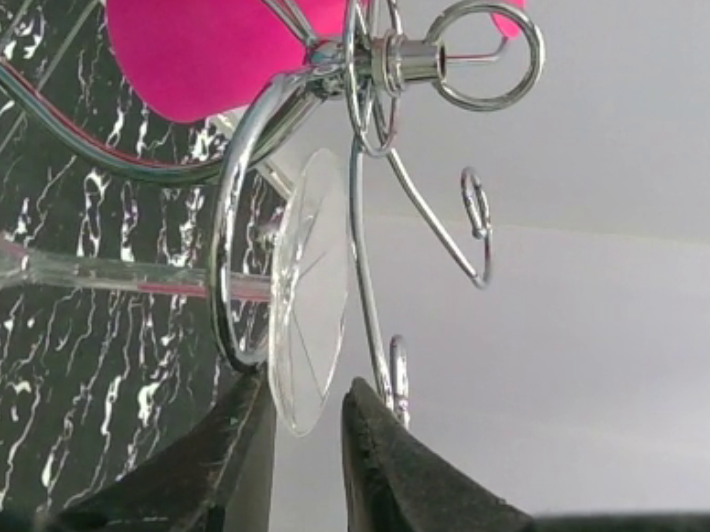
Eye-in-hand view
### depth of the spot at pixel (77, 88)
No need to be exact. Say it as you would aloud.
five hundred forty-six millimetres

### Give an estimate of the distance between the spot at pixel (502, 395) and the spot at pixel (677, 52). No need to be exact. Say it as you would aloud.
four hundred thirty-seven millimetres

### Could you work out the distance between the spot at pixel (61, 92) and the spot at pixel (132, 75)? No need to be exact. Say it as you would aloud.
two hundred twenty-nine millimetres

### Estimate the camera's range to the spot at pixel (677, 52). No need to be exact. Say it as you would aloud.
five hundred seventy millimetres

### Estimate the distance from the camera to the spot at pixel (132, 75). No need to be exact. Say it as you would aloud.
three hundred thirty-five millimetres

